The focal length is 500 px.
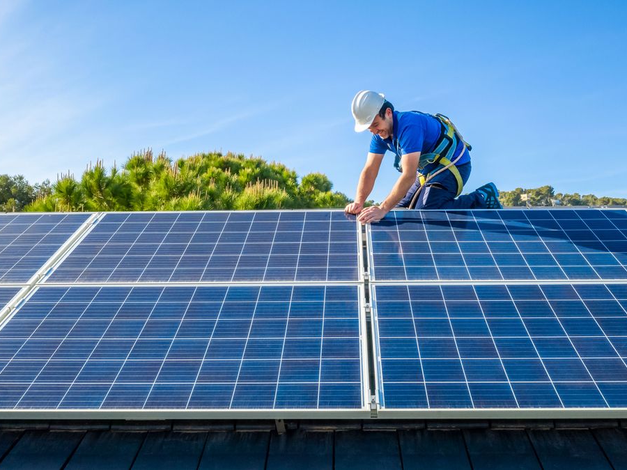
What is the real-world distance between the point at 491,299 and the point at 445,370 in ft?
3.67

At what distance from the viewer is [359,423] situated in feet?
12.8

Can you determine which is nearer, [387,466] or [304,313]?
[387,466]

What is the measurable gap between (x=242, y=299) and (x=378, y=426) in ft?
5.85

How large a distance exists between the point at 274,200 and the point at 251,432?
16.8 metres

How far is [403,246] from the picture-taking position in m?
5.58

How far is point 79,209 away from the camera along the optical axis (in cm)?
1924

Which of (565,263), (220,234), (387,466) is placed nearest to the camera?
(387,466)

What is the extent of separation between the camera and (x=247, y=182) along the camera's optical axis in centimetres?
2783

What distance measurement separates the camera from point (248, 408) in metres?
3.69

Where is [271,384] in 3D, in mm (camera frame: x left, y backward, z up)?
(320, -3867, -1144)

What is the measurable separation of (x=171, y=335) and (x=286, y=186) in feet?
87.9

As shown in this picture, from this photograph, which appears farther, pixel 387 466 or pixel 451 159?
pixel 451 159

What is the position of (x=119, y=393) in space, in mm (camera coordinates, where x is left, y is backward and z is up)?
(1475, -3896, -1210)

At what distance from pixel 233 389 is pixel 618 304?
356cm

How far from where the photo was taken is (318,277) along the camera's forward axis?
5.17 meters

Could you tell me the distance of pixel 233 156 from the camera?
34.9 meters

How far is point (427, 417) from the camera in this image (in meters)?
3.58

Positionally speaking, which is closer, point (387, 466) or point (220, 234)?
point (387, 466)

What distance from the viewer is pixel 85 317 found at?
15.8 feet

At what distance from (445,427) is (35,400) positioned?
3150mm

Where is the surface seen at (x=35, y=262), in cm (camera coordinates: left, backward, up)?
(312, -578, -31)

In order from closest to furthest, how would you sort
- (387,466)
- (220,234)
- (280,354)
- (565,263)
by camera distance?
(387,466) → (280,354) → (565,263) → (220,234)
